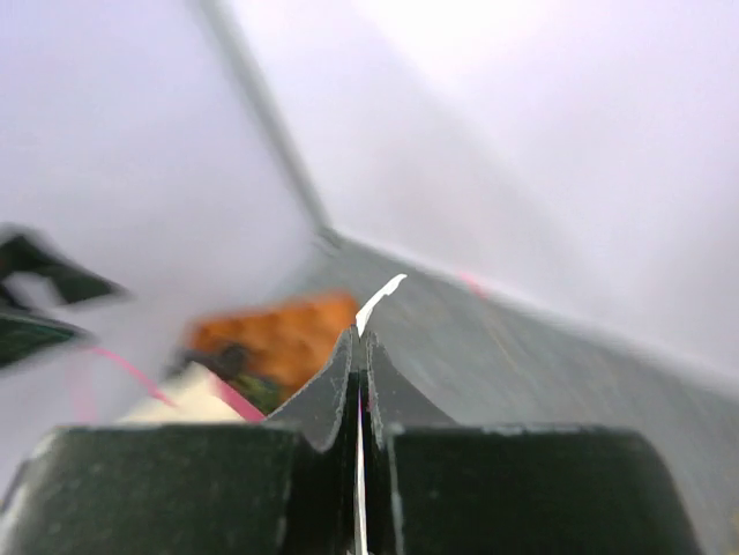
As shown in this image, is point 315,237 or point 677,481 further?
point 315,237

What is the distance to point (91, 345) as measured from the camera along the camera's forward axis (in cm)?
80.9

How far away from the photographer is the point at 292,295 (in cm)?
98.9

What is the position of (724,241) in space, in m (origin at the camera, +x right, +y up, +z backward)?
(0.362, 0.038, -0.453)

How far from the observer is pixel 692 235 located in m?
0.474

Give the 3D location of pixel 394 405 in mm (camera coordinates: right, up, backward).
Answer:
(5, -24, -86)

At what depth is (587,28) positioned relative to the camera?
0.418 metres

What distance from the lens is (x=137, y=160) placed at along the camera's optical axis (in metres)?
0.762

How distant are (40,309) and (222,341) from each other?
46.9cm

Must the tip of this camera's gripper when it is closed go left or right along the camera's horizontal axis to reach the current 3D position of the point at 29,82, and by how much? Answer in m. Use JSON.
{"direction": "left", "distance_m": 0.477}

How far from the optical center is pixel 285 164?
95.7 centimetres

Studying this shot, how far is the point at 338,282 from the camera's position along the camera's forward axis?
971mm

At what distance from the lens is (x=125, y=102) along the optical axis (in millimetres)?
720

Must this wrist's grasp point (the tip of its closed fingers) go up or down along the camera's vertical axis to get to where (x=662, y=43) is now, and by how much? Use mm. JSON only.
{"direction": "up", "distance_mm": 223}

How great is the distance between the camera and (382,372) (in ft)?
0.345

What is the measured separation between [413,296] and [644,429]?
1.407 ft

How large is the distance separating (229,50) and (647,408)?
0.872 metres

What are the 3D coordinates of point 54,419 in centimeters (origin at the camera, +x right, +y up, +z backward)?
(-56.5, -25.3, -80.7)

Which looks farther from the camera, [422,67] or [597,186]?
[422,67]

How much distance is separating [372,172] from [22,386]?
0.703m

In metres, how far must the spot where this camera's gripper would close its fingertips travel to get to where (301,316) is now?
0.743

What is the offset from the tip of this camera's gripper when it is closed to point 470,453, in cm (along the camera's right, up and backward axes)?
(0.9, 0.8, 11.6)

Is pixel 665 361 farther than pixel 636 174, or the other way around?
pixel 665 361

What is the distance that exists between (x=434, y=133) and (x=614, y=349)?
41.2cm

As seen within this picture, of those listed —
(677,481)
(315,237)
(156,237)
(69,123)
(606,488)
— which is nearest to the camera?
(606,488)

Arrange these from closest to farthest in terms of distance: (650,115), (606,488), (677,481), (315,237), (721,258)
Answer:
(606,488)
(650,115)
(721,258)
(677,481)
(315,237)

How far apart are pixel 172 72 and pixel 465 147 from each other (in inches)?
20.05
